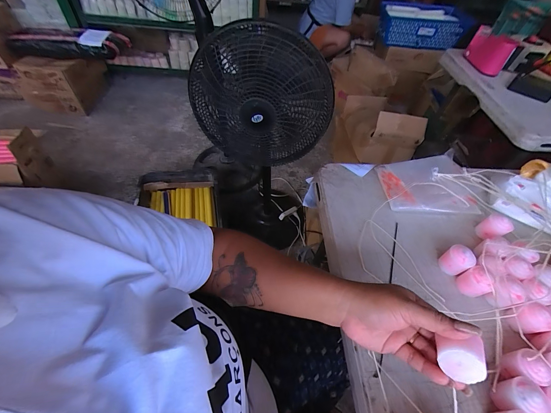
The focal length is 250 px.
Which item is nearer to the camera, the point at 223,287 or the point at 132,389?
the point at 132,389

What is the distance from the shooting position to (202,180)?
1.316 m

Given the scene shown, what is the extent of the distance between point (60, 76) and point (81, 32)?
32.3 cm

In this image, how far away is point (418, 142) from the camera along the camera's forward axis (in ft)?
4.191

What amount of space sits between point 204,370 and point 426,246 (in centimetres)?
41.8

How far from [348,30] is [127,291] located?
2605 millimetres

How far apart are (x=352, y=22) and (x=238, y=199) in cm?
186.3

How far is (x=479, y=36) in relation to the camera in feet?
3.094

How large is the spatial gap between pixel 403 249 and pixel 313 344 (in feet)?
0.781

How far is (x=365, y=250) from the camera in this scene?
1.401ft

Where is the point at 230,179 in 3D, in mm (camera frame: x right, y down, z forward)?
(-260, -158, 1472)

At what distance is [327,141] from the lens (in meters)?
1.778

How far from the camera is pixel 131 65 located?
2.003m

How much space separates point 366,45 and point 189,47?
5.228ft

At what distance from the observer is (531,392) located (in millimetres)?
282

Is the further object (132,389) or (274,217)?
(274,217)

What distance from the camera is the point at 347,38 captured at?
2.211m

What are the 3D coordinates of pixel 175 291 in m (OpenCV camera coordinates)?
(-0.086, 0.073, 0.219)

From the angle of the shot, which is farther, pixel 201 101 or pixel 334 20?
pixel 334 20

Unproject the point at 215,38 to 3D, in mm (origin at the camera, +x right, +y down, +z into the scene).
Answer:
(-154, -432, 652)

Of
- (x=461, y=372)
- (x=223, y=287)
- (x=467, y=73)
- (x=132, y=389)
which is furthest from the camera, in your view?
(x=467, y=73)

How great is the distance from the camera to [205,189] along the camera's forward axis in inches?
49.47

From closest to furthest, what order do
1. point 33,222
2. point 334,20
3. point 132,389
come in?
1. point 132,389
2. point 33,222
3. point 334,20
